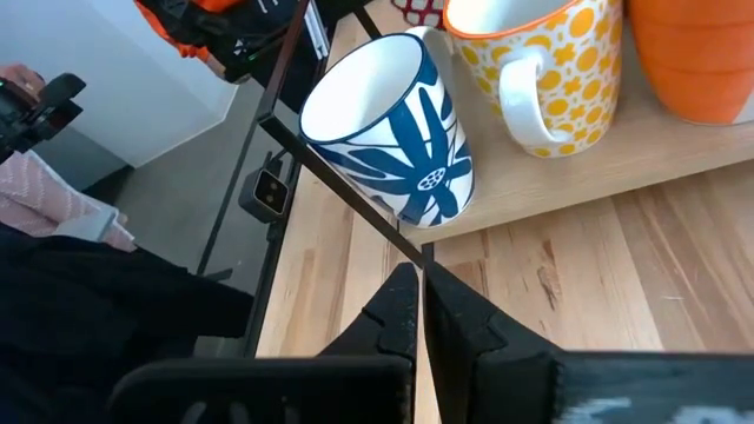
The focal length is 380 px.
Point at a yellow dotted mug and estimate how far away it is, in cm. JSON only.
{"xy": [548, 65], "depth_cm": 18.2}
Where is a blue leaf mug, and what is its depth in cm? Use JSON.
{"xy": [395, 124], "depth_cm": 19.0}
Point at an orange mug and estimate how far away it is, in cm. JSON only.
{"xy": [695, 59], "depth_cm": 17.4}
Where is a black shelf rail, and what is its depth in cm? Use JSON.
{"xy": [342, 187], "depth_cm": 23.1}
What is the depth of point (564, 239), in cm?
26.5
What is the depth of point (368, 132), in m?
0.187
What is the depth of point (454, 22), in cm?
20.5
